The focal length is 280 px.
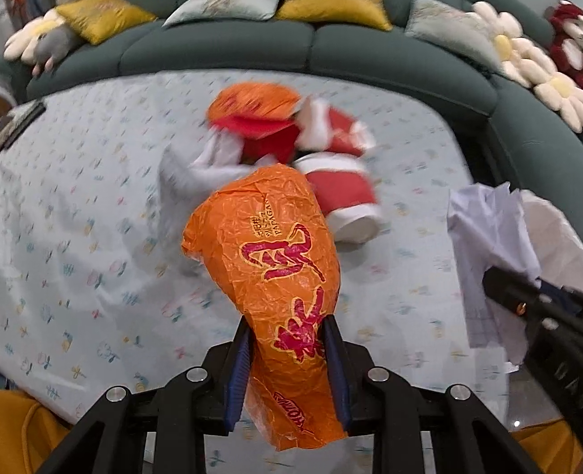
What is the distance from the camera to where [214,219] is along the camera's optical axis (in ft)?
0.408

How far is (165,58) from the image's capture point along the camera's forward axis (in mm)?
744

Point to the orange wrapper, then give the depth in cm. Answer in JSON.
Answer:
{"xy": [273, 255], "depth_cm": 11.7}

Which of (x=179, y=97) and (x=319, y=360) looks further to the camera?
(x=179, y=97)

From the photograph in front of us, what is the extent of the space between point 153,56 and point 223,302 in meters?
0.968

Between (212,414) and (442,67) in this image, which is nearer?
(212,414)

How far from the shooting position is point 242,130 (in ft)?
0.847

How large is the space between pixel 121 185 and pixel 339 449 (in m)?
0.367

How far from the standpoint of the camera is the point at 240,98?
339 mm

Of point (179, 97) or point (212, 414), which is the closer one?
point (212, 414)

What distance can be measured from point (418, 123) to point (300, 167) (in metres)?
0.280

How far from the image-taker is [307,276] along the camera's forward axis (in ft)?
0.383

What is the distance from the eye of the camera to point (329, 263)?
0.129 meters

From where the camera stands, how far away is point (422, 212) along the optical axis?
300mm

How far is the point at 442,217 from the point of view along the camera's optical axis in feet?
0.980

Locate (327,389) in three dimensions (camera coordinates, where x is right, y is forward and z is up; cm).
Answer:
(1.6, 10.4, -6.5)

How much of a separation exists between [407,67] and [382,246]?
0.784 m

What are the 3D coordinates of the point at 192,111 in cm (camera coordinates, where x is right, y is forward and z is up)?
(-15.4, 38.3, 19.9)
